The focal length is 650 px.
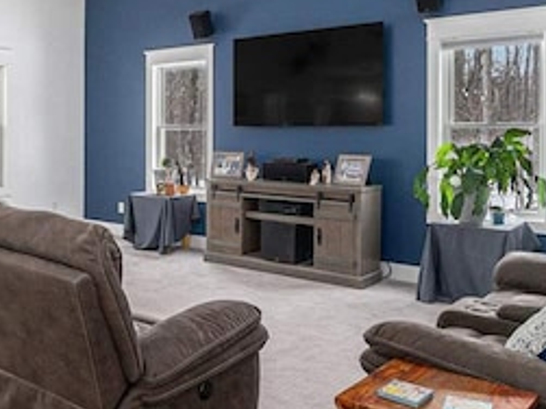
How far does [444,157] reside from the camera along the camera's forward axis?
5.43 meters

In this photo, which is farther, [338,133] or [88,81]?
[88,81]

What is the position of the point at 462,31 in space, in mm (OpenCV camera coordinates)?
(1435, -1391, 5621)

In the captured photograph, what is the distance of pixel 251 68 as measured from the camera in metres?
6.60

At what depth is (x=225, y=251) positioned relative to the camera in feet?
21.1

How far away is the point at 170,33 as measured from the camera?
23.7ft

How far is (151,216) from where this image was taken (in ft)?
22.4

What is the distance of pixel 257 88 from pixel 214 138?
794mm

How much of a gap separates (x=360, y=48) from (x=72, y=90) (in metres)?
3.72

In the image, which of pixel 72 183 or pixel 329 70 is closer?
pixel 329 70

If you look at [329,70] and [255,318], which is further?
[329,70]

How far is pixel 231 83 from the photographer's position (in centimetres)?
682

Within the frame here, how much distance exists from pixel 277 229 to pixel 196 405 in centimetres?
398

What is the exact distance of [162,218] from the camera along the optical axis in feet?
22.3

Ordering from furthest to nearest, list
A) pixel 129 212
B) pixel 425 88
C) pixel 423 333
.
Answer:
pixel 129 212 → pixel 425 88 → pixel 423 333

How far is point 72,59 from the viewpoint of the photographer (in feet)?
25.7

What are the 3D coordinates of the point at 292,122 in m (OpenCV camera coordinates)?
(0.15, -0.79, 6.41)

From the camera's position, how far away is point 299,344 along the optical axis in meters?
4.19

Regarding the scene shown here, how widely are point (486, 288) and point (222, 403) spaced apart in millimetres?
3274

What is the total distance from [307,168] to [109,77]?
3.06m

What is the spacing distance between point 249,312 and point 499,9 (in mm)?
3959

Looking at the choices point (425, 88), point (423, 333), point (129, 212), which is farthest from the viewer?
point (129, 212)

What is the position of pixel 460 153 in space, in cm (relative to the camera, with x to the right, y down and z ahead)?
(130, -40, 529)
